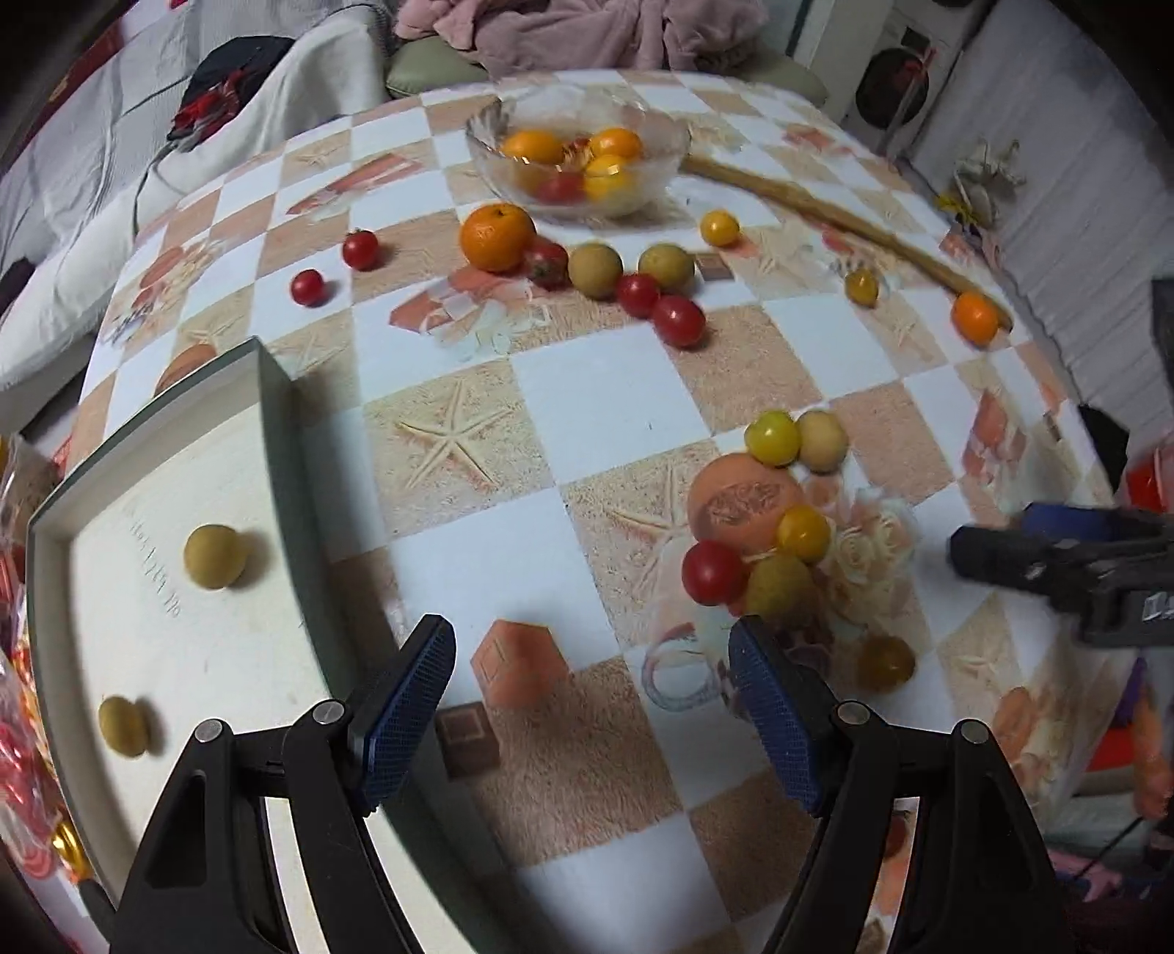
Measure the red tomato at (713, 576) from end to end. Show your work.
Physical span ≈ 2.2 cm
Endpoints: (709, 606), (719, 541)
Apparent span = sqrt((719 - 709)^2 + (606 - 541)^2) = 66 px
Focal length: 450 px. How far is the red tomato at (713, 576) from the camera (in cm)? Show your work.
Distance from the camera = focal length * physical span / apparent span = 450 * 2.2 / 66 = 15.0 cm
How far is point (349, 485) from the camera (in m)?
0.160
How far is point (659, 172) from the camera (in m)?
0.185
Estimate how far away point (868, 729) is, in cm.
6.3
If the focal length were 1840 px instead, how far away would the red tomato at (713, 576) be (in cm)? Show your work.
Distance from the camera = focal length * physical span / apparent span = 1840 * 2.2 / 66 = 61.3 cm
